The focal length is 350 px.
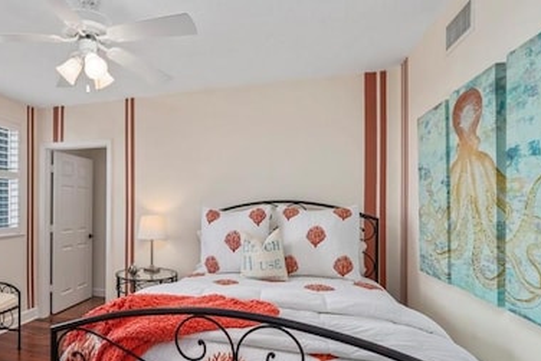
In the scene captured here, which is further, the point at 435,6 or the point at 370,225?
the point at 370,225

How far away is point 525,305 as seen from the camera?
4.43 ft

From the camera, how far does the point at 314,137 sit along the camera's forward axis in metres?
3.25

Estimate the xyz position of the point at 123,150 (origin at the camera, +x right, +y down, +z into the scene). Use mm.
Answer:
(-1627, -322, 3633)

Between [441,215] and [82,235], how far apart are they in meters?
4.25

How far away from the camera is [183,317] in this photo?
53.3 inches

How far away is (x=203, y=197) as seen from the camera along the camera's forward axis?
11.2 feet

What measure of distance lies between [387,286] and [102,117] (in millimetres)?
3359

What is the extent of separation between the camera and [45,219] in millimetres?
3715

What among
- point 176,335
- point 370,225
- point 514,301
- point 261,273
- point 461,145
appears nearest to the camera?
point 176,335

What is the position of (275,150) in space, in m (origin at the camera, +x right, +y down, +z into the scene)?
(0.02, -0.28, 3.31)

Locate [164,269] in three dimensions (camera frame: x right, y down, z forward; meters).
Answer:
(-1.10, 0.92, 3.41)

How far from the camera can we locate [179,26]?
1578 millimetres

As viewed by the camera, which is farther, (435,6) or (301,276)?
(301,276)

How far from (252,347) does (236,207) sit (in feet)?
6.79

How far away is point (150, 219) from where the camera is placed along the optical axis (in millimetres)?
3245

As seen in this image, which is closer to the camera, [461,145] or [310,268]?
[461,145]

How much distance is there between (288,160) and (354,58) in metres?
1.02

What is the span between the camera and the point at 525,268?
135cm

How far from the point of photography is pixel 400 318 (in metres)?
1.61

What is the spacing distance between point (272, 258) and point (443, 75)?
1.57 m

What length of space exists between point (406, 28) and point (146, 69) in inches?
67.0

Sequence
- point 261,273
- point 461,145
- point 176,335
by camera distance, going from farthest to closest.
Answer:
point 261,273 > point 461,145 > point 176,335
